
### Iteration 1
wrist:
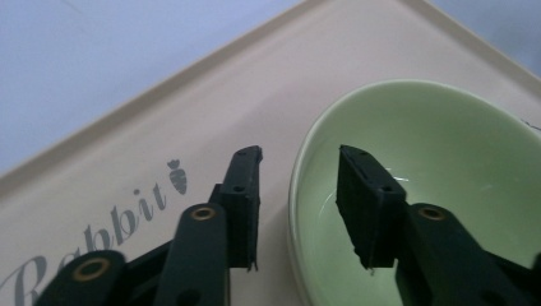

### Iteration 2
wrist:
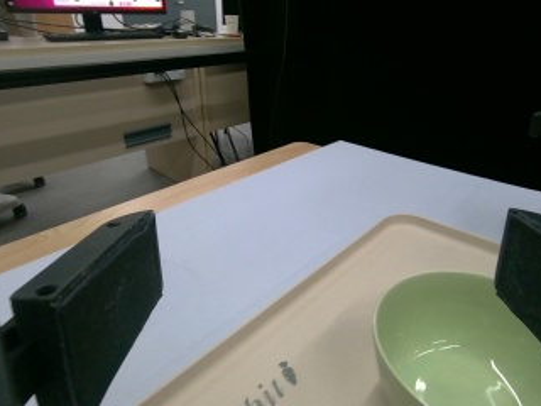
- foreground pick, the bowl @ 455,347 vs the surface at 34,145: The bowl @ 455,347.
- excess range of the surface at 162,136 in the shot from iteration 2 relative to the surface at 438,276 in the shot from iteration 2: 127 cm.
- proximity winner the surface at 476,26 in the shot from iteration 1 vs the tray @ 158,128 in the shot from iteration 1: The tray @ 158,128 in the shot from iteration 1.
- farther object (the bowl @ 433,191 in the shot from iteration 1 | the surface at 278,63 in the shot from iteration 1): The surface at 278,63 in the shot from iteration 1.
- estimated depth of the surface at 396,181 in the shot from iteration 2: 53 cm.
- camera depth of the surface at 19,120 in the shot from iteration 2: 116 cm.
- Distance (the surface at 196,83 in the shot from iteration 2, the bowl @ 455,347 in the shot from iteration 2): 147 cm.
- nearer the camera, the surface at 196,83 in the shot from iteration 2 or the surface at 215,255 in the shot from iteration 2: The surface at 215,255 in the shot from iteration 2.
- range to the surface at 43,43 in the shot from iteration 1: 17 cm.
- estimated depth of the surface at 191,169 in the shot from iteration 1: 15 cm.
